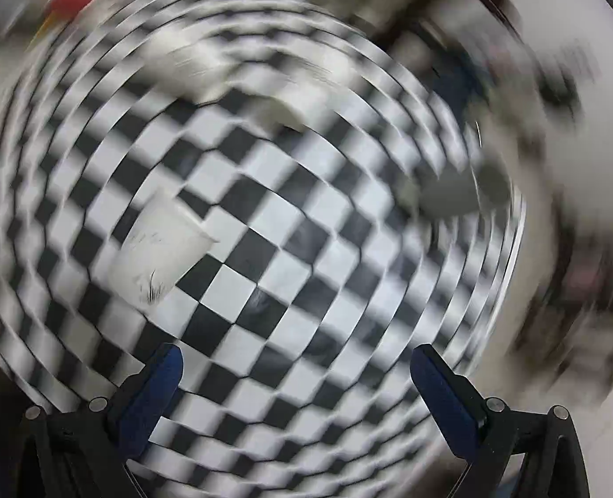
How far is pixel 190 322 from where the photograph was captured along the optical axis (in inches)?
7.99

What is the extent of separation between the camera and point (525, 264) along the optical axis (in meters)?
1.435

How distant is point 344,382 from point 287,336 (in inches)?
3.04

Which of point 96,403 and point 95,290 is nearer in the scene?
point 96,403

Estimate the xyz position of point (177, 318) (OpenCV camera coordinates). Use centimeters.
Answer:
(-10.5, 5.6, 20.0)

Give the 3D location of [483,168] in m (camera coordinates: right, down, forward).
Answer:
(0.177, -0.084, 0.223)

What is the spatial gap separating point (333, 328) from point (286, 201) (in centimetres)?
11.9

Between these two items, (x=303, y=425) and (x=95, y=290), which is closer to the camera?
(x=95, y=290)

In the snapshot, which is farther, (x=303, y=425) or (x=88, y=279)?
(x=303, y=425)

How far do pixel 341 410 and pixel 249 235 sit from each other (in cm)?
19.2

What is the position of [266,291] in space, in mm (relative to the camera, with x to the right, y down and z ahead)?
(-33, 35, 223)

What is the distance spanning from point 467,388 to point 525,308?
6.724 ft

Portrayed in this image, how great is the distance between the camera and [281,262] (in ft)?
0.748

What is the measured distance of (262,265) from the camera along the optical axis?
0.223 metres

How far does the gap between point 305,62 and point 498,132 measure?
193.2 centimetres

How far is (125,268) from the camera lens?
0.190m

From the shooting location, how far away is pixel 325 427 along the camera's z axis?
231 mm

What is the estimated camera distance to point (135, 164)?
0.640ft

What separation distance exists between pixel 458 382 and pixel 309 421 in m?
0.197

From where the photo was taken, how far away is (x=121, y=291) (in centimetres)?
18.7

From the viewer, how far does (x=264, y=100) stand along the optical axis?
0.231 metres
